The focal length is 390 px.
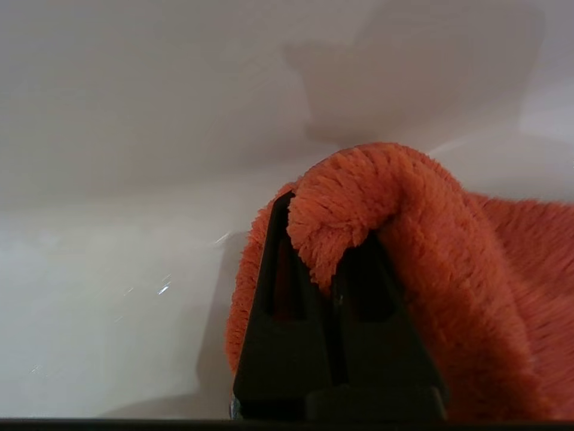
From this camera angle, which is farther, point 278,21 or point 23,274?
point 23,274

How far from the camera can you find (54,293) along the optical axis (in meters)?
0.157

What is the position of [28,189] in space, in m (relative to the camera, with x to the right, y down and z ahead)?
(-0.100, -0.010, 0.149)

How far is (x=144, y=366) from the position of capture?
15.4cm

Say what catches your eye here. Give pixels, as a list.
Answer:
- towel (492, 275)

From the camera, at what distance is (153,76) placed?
0.123 metres

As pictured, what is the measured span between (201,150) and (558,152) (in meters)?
0.138

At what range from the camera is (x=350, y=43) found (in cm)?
13.1

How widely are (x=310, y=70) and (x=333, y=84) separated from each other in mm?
11

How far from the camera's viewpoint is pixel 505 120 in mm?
155

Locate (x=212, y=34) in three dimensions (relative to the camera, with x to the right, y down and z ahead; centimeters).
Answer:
(-2.2, -5.4, 11.6)

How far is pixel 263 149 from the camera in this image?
15.9 cm

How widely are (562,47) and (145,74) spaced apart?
0.497ft

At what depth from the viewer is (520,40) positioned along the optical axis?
0.477 feet

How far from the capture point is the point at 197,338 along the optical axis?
156mm

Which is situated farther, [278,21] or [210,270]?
[210,270]
